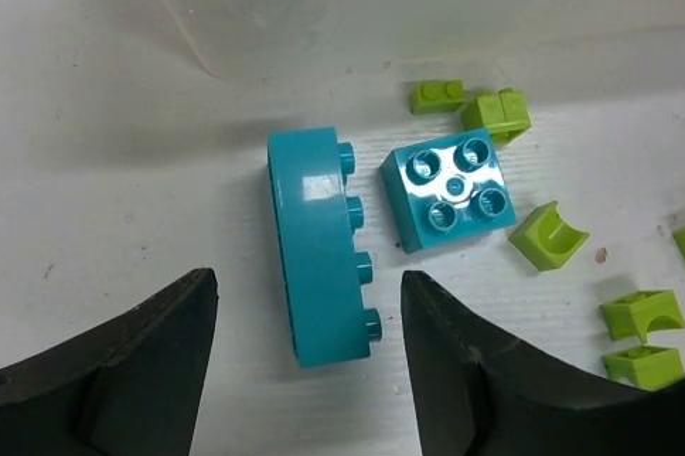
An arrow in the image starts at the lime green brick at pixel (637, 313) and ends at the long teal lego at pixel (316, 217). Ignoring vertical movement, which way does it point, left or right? Left
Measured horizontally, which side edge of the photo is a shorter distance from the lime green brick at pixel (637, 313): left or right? Right
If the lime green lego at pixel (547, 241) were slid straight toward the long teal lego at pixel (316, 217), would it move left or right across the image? Left
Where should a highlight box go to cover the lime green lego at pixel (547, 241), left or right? Right
